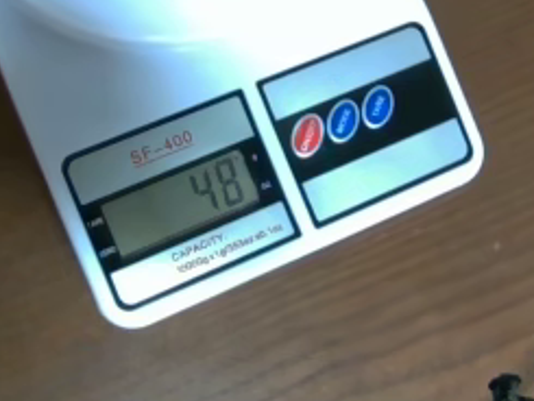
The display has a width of 20 mm.
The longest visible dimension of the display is 51 mm.
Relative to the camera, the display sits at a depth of 242 mm.
